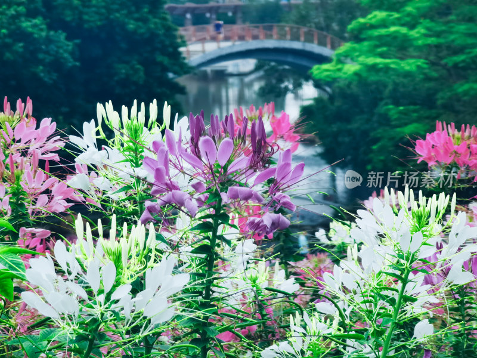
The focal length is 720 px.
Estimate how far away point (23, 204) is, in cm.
112.7
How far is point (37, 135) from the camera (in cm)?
113.4
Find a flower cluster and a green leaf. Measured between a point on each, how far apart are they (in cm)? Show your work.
Flower cluster: pixel (275, 125), depth ~ 119.8 cm
Green leaf: pixel (348, 336), depth ~ 108.1 cm
Difference across the image ~ 34.0 cm
Depth difference = 119.8 - 108.1 = 11.7 cm
Distance = sqrt(difference across the image**2 + depth difference**2) = sqrt(34.0**2 + 11.7**2) = 36.0 cm
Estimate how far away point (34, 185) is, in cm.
112.6
